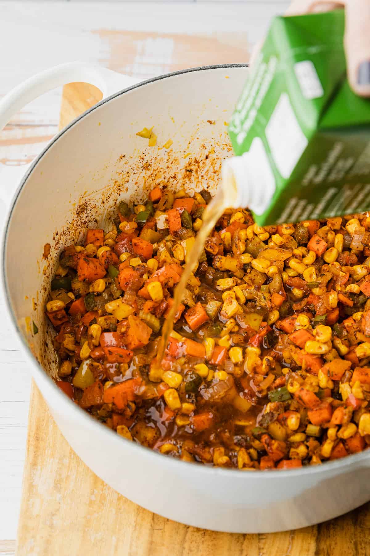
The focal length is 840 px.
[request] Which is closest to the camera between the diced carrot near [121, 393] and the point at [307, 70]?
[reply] Closer: the point at [307, 70]
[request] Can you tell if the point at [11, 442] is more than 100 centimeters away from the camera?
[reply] No
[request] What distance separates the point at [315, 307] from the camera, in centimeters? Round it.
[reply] 51 centimeters, roughly.
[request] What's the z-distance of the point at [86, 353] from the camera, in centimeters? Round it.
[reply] Roughly 48 centimeters from the viewpoint.
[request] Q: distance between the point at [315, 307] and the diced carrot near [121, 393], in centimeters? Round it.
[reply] Straight line: 13 centimeters.
